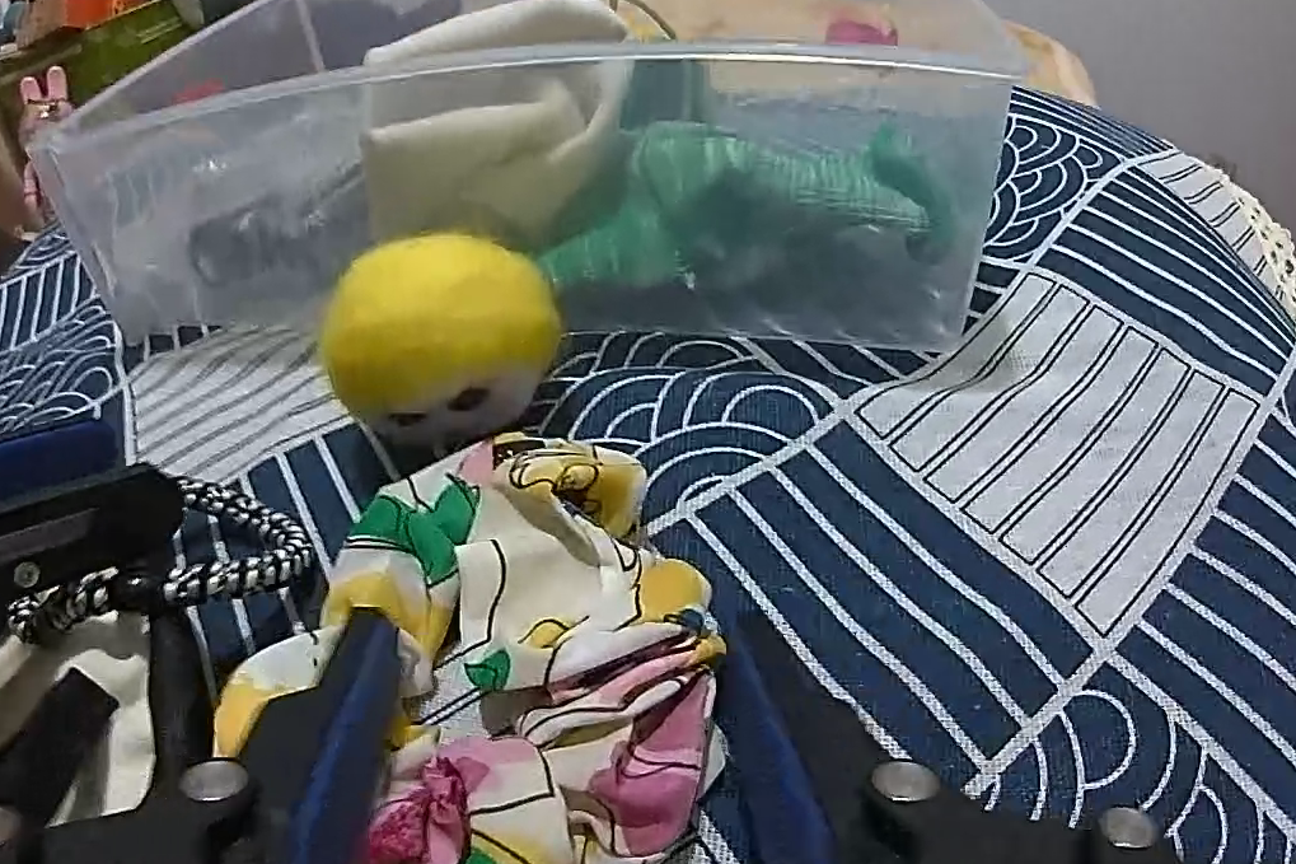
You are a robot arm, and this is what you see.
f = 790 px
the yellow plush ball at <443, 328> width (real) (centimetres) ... 4.3
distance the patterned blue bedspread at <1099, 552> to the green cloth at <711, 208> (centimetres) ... 10.3
